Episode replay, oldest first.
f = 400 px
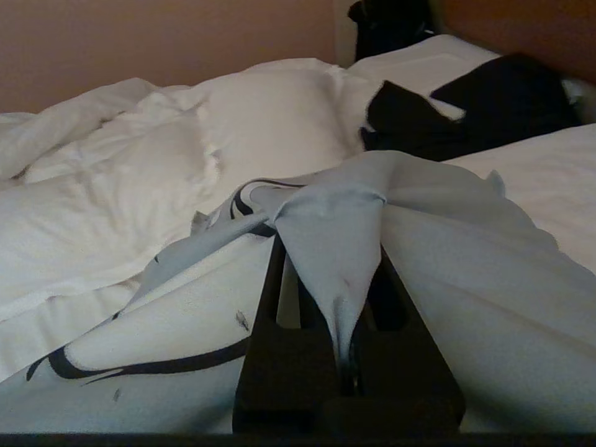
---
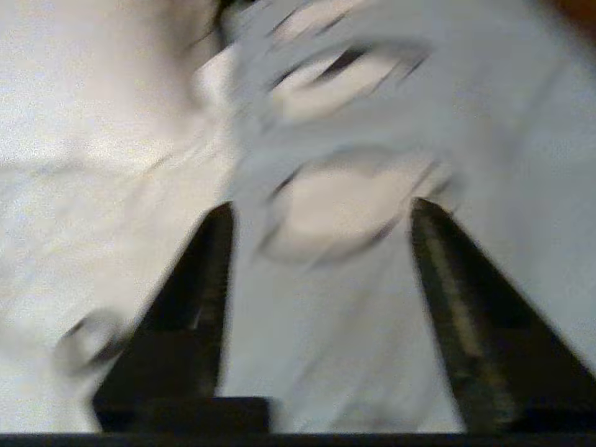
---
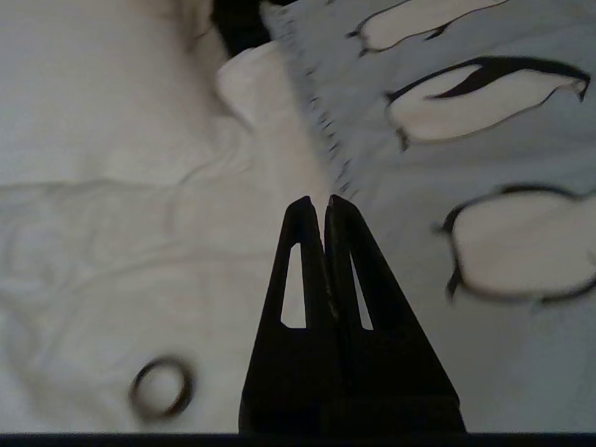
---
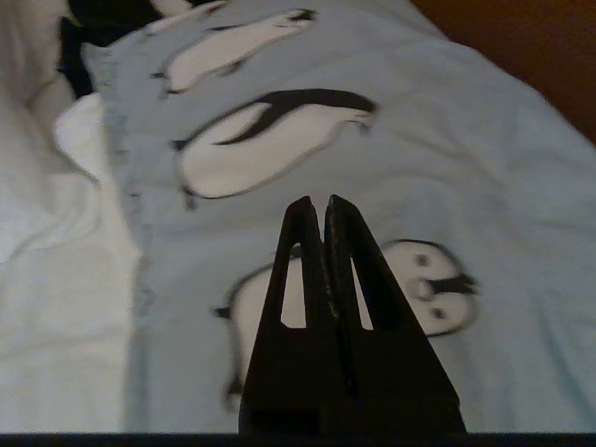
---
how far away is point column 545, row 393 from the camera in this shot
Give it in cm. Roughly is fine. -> 17 cm, roughly.
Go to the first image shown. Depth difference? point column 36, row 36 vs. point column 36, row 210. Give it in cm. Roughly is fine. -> Point column 36, row 36 sits 102 cm further back.
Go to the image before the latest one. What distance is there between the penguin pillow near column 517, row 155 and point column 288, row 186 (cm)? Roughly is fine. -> About 27 cm apart.
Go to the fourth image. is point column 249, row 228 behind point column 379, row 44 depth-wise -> No.
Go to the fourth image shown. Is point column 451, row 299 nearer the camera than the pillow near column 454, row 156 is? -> Yes.
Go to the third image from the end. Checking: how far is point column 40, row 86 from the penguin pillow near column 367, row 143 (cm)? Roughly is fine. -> Straight line: 52 cm.
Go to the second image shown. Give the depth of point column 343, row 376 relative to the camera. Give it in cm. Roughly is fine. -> Roughly 22 cm.
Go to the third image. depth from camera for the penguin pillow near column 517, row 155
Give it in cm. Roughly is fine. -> It's about 24 cm away.
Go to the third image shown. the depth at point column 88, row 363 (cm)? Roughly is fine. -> It's 40 cm away.
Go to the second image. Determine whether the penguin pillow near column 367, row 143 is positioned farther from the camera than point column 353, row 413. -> Yes.
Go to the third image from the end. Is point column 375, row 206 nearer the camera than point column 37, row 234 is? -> Yes.
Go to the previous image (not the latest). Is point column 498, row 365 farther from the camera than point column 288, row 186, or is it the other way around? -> Point column 288, row 186, I'd say.
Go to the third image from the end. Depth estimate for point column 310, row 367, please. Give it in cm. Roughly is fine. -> Maybe 22 cm.
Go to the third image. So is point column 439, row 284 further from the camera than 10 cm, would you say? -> Yes.
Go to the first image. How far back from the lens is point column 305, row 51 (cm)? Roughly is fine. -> Looks like 203 cm.
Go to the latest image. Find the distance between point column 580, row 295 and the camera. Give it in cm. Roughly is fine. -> Close to 18 cm.
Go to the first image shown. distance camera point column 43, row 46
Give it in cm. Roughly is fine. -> It's about 191 cm away.
